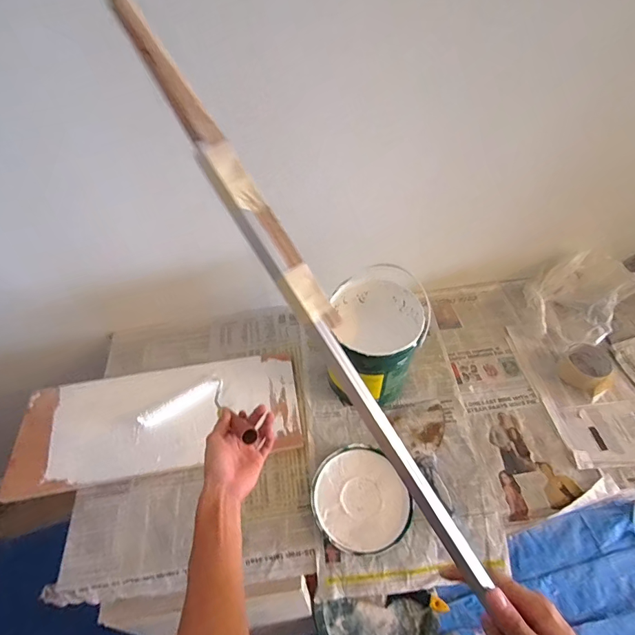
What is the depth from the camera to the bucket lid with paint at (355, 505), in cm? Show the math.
Edges: (361, 444), (361, 554)
Physical span across the line of sight ≈ 19.0 cm
Apparent span = 554 − 444 = 110 px
Focal length ≈ 380 px
Distance = focal length × physical span ÷ apparent span = 380 × 19.0 ÷ 110 = 65.6 cm
